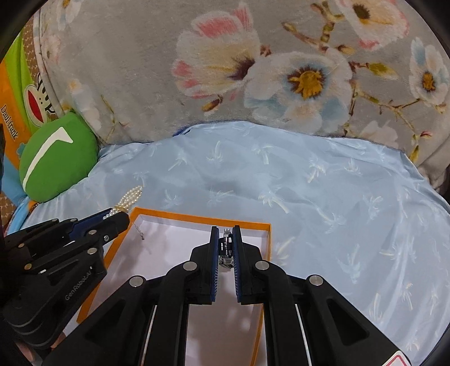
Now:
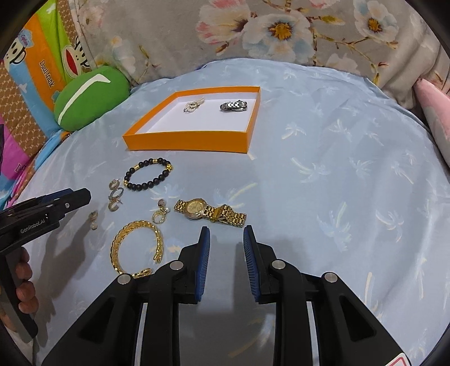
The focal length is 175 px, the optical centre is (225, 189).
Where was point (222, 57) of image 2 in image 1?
[212, 118]
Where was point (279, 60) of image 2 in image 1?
[297, 129]
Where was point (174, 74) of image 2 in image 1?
[148, 137]
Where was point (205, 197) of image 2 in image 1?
out of view
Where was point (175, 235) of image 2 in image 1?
out of view
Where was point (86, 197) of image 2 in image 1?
moved
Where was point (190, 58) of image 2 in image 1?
[167, 117]
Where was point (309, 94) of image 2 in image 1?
[345, 220]
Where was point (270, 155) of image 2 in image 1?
out of view
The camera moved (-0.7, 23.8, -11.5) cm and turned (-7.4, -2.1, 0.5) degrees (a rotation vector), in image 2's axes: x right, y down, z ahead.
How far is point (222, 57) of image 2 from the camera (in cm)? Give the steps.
In image 1: (212, 118)
Lens distortion: too large to triangulate
Depth by eye ≈ 46.1 cm
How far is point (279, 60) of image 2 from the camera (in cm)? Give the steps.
In image 1: (297, 129)
Lens distortion: too large to triangulate
Depth by eye ≈ 42.5 cm
